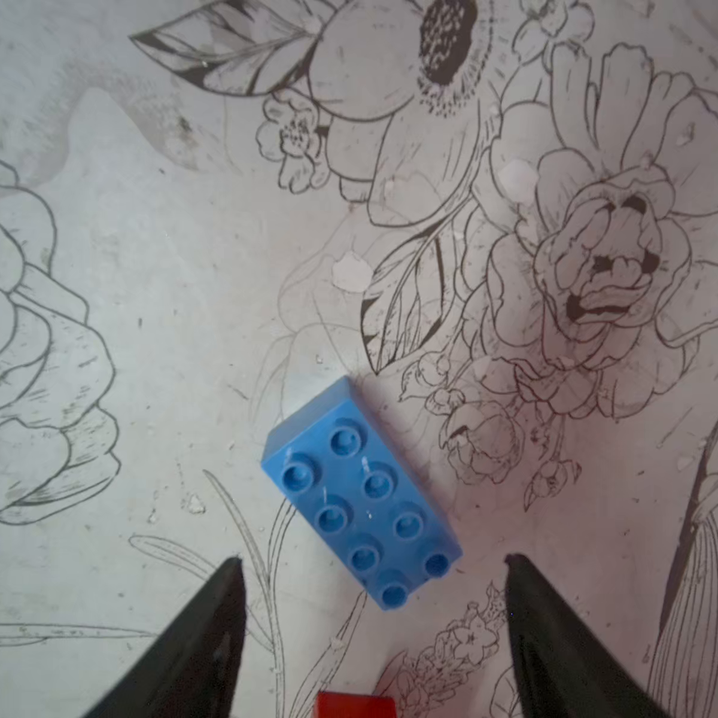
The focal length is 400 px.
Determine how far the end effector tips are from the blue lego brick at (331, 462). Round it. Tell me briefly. 3cm, roughly.
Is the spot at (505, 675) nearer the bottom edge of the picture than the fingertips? Yes.
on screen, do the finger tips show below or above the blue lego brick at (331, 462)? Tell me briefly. In the photo, the finger tips are below the blue lego brick at (331, 462).
